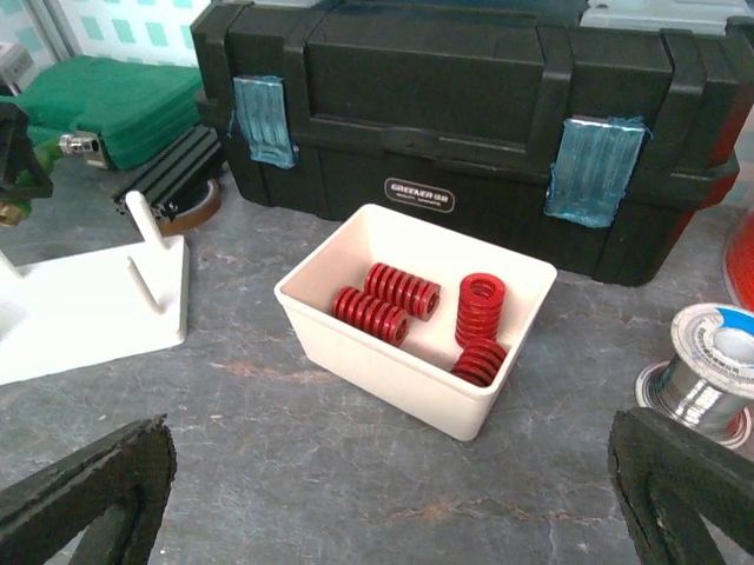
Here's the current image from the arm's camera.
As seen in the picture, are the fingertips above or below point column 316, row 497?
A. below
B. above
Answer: B.
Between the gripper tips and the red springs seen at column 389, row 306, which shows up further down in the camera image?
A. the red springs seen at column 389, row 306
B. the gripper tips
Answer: B.
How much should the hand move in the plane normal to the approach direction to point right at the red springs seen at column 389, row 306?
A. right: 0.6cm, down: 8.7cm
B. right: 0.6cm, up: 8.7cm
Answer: A.
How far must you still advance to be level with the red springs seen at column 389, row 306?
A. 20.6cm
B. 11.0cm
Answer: A.
